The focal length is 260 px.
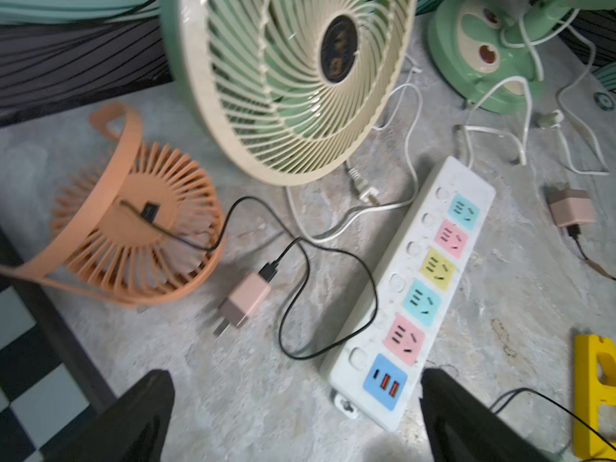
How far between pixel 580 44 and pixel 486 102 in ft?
1.034

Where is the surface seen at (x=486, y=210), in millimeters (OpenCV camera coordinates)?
(217, -24, 327)

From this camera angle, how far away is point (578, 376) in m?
0.316

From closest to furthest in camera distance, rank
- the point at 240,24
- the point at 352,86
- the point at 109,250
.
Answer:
1. the point at 240,24
2. the point at 109,250
3. the point at 352,86

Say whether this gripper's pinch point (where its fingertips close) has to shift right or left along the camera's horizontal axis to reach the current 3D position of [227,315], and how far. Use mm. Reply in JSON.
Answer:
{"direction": "left", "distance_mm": 64}

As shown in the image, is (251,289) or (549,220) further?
(549,220)

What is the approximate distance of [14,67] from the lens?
0.841ft

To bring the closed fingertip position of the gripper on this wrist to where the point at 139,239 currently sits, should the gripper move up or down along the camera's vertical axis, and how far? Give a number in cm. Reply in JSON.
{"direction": "up", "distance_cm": 4.5}

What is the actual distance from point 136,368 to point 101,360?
0.030 meters

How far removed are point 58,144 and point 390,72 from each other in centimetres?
35.9

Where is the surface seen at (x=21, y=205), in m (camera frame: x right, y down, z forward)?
(-0.278, -0.024, 0.237)

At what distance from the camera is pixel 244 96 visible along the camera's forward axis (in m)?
0.190

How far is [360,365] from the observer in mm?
235

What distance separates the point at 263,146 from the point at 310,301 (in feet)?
0.500

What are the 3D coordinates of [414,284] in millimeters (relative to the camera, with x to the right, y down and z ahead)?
(109, 52, 273)

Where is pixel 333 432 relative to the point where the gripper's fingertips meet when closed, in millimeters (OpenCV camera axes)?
(28, 124, 146)

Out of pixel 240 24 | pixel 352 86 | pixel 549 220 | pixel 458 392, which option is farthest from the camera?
pixel 549 220

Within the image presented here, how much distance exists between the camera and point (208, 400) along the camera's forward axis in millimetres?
225

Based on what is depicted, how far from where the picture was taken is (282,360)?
9.80 inches

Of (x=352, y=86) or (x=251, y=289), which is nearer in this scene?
(x=251, y=289)

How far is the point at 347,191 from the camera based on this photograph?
32.4 centimetres

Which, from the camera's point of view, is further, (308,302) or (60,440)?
(308,302)

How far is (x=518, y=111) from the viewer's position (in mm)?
443

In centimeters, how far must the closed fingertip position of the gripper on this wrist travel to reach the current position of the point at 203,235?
16.4

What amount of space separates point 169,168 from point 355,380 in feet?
0.783

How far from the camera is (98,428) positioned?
6.3cm

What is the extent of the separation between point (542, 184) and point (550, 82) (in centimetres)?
21.8
